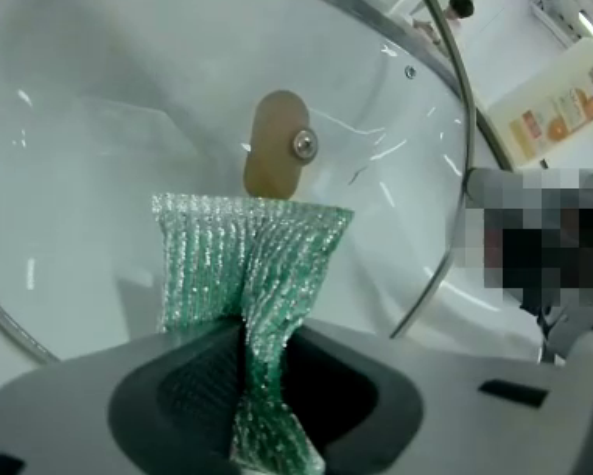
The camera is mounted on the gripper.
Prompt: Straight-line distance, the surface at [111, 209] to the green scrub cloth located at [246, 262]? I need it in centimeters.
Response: 9.4 centimeters

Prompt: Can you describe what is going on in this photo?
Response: A gripper is holding a shiny green scrubbing pad in front of a clear, rounded glass lid with a metal rim. The lid has a tan, elongated piece with a metal screw near its middle. A pale container with an orange label is at the upper right, and part of the right side of the picture is pixelated.

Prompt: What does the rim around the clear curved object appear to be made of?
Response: The rim appears to be made of metal.

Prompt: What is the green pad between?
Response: The green pad is between the dark jaws of the gripper.

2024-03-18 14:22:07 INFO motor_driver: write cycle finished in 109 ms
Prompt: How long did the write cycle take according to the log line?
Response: The write cycle took 109 ms.

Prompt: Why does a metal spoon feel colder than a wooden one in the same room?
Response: Metal conducts heat away from your hand faster than wood does, so it feels colder even at the same temperature.

